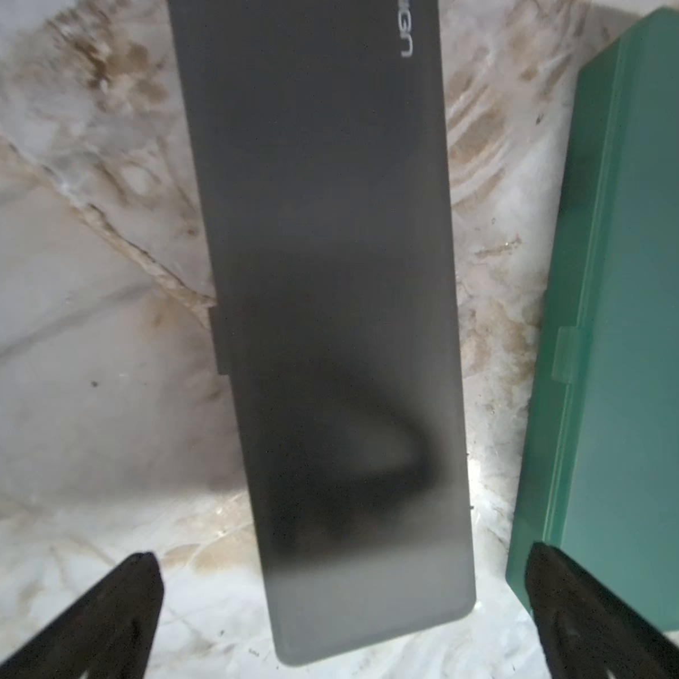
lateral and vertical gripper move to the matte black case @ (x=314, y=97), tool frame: Left by 8 millimeters; up by 98 millimeters.
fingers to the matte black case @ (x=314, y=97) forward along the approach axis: 53 millimeters.
